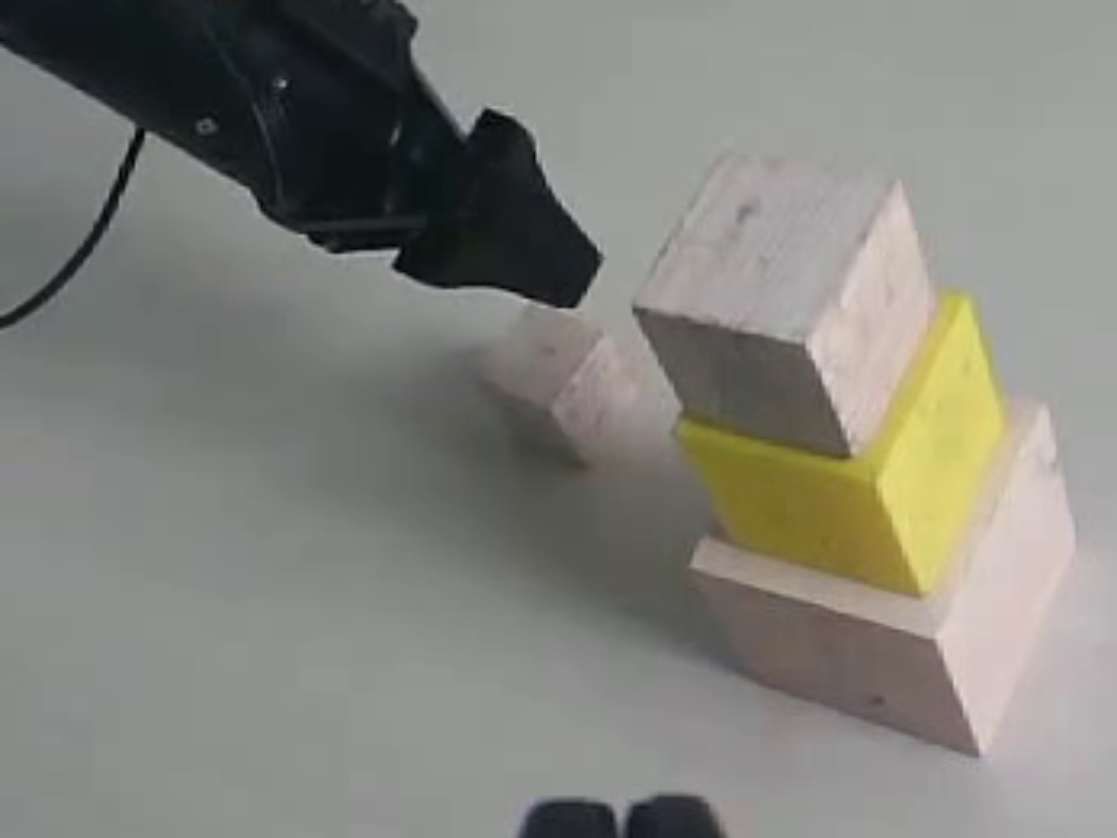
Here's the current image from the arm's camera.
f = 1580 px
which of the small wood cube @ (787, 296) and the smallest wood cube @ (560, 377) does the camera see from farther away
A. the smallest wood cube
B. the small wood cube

A.

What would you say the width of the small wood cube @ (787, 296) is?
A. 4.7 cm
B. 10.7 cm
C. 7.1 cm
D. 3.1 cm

C.

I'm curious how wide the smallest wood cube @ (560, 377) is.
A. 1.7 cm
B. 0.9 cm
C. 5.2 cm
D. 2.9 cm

C.

